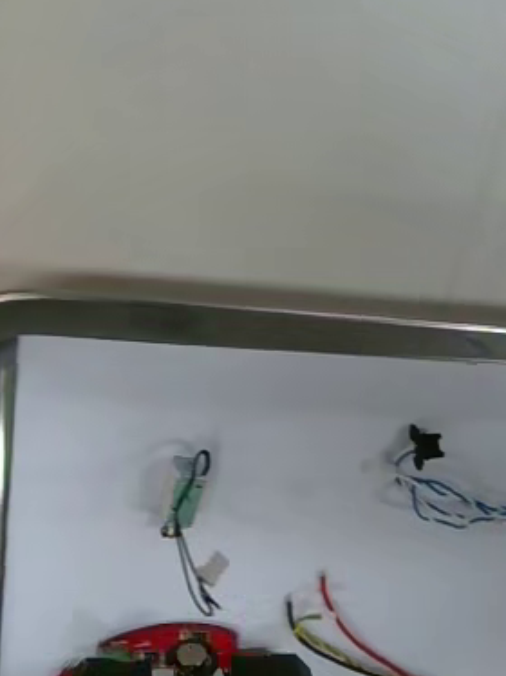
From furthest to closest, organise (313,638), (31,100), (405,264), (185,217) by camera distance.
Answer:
(313,638), (405,264), (185,217), (31,100)

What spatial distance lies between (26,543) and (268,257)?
12.6 centimetres

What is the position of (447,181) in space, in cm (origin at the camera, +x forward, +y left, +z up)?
(21.7, -5.8, 4.7)

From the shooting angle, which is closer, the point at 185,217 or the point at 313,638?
the point at 185,217

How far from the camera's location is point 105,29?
0.587 ft

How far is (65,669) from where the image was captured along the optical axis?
0.26 m

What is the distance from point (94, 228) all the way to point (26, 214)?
0.063ft

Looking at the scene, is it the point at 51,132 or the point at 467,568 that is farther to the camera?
the point at 467,568

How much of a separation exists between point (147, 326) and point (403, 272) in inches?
3.44

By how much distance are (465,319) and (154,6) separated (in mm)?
136

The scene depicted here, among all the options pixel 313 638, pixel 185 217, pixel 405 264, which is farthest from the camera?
pixel 313 638

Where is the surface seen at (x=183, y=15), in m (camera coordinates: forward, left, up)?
(0.182, 0.018, 0.083)

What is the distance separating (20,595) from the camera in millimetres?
244

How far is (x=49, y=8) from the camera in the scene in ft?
0.57

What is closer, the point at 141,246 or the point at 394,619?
the point at 141,246

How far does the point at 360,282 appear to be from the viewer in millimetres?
224

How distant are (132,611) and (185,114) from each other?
177 millimetres

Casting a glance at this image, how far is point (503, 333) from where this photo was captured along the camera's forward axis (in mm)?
207

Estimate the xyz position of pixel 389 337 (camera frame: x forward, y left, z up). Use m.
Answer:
(0.201, -0.038, 0.000)

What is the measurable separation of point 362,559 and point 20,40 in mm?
212

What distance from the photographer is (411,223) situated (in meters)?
0.22

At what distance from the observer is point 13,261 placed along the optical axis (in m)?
0.20

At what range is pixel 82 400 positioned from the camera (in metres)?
0.22
